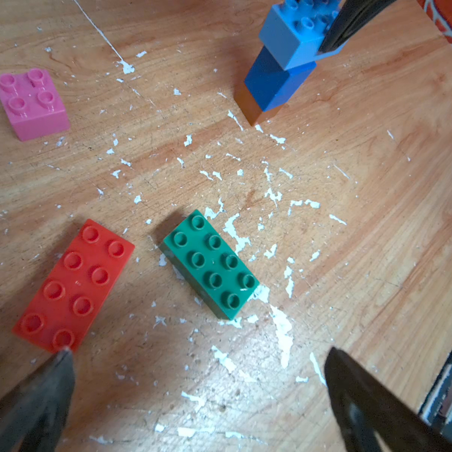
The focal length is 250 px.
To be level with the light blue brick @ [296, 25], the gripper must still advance 5.4 in.
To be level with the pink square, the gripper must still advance 4.3 in.
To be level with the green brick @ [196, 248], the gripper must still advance 3.0 in.
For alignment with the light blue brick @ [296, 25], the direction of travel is right.
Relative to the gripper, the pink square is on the left.
